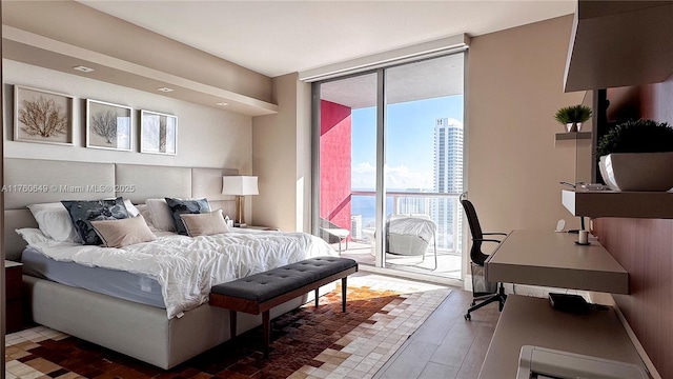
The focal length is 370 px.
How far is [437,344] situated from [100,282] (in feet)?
8.23

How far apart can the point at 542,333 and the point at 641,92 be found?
33.8 inches

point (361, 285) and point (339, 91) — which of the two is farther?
point (339, 91)

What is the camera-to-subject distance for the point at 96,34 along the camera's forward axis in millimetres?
3576

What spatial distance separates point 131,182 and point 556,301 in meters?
4.13

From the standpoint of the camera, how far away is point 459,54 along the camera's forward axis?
441cm

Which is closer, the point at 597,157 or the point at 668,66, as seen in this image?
the point at 668,66

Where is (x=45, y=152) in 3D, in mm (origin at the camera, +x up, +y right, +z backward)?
(347, -2704, -3463)

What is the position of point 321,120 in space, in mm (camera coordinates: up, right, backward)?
(1053, -233, -5695)

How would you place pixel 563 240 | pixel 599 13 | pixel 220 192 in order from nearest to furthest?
pixel 599 13 → pixel 563 240 → pixel 220 192

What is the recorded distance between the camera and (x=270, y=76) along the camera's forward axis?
18.6 feet

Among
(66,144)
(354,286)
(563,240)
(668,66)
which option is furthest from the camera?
(354,286)

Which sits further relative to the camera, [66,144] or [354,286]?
[354,286]

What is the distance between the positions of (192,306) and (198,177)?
108 inches

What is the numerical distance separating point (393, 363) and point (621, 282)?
163 cm

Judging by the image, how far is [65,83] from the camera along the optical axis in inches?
141

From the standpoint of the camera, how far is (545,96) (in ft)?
12.4

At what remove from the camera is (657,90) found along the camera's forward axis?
1046 millimetres

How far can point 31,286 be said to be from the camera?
10.1ft

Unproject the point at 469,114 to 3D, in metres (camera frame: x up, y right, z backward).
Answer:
(0.85, 1.51, -4.23)

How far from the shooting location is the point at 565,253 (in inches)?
62.2

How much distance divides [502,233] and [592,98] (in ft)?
8.33

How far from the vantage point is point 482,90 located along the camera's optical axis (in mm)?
4148
